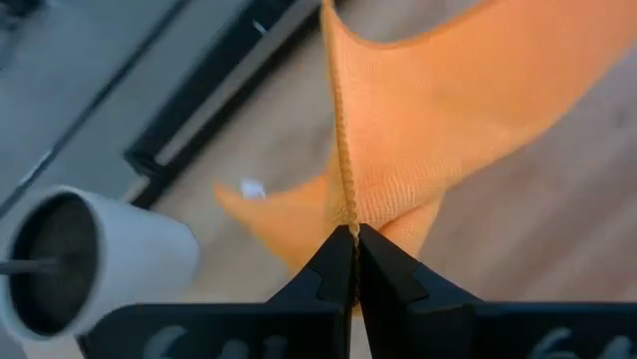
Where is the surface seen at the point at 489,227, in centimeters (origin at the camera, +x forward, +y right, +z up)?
(30.1, 15.8, -4.2)

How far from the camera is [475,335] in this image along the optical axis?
36mm

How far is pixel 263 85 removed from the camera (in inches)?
15.97

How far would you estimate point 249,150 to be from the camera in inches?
15.58

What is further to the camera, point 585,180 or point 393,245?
point 585,180

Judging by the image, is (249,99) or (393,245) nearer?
(393,245)

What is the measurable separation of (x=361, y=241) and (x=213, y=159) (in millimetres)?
354

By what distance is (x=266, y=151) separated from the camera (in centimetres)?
38.8

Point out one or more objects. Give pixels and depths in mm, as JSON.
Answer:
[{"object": "white pot", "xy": [90, 260], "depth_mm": 279}]

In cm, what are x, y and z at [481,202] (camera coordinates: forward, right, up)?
(30.7, 15.3, -1.9)

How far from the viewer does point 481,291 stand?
294 millimetres

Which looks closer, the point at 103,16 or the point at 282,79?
the point at 282,79

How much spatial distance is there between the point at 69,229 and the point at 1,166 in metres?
2.129

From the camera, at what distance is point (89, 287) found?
0.902 ft

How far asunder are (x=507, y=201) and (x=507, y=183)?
0.67 inches

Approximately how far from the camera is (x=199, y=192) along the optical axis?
40.7cm

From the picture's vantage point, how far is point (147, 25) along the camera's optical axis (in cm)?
163.5

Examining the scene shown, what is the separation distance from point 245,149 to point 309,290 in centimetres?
35.2
